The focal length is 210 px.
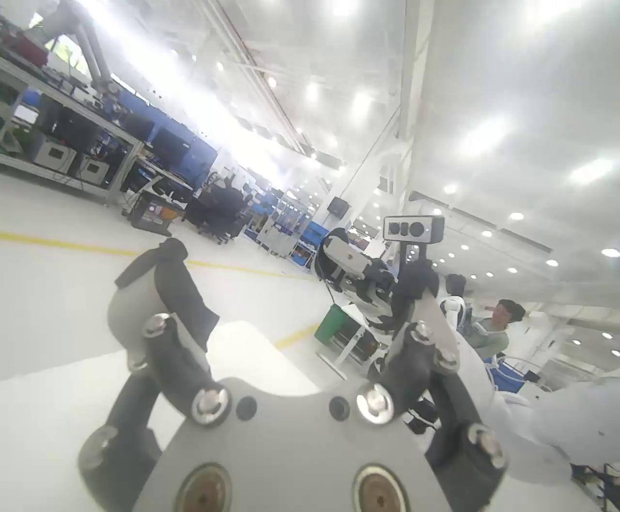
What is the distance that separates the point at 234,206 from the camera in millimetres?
4423

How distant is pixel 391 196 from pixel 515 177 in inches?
184.35

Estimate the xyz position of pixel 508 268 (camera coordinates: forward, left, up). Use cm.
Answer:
(967.7, -941.6, -61.9)

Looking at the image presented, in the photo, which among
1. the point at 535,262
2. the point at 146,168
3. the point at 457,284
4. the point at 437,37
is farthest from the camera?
the point at 535,262

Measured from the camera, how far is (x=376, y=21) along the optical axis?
5912mm

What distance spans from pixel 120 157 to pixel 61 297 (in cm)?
229.1

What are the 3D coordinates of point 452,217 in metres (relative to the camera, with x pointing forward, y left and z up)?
(9.902, -7.082, 1.697)

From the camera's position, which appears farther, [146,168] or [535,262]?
[535,262]

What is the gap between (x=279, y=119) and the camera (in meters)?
9.998

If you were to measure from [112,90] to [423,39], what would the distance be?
6385 millimetres

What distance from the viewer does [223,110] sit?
9472mm

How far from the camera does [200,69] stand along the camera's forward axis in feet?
27.921

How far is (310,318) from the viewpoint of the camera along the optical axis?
3.464 m

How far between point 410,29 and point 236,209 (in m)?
5.320

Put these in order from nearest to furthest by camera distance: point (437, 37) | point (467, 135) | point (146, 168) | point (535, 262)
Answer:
point (146, 168) → point (437, 37) → point (467, 135) → point (535, 262)

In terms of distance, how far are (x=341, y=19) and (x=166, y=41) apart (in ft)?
19.969

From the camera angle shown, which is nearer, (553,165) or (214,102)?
(553,165)

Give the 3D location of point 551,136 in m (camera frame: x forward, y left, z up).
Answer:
(5.375, -6.318, 2.935)

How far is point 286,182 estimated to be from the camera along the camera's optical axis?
1035.6 cm

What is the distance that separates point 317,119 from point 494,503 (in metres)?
11.603

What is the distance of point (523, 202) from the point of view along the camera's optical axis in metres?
7.347

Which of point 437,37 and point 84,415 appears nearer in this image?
point 84,415

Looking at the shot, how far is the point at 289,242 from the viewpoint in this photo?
269.75 inches
